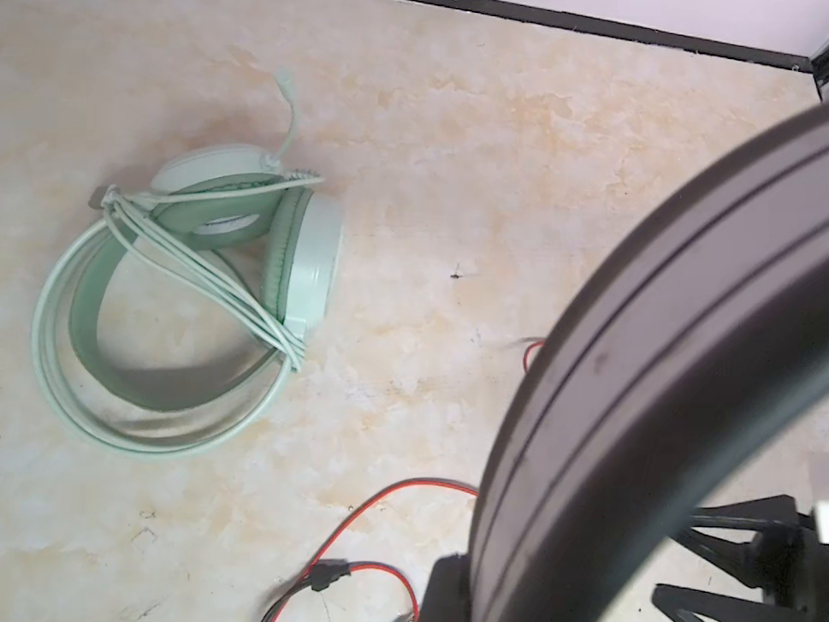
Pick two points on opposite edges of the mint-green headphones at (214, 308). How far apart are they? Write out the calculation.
Actual span: about 17.1 cm
Edges: (137, 193), (274, 397)
Span in the image = sqrt((274 - 137)^2 + (397 - 193)^2) = 246 px
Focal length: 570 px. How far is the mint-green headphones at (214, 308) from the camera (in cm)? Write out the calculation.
Distance from the camera = focal length * actual span / span in the image = 570 * 17.1 / 246 = 39.6 cm
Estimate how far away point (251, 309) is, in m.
0.405
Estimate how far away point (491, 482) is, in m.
0.083
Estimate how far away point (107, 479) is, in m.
0.406
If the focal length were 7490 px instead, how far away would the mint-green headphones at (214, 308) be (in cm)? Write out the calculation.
Distance from the camera = focal length * actual span / span in the image = 7490 * 17.1 / 246 = 520.6 cm
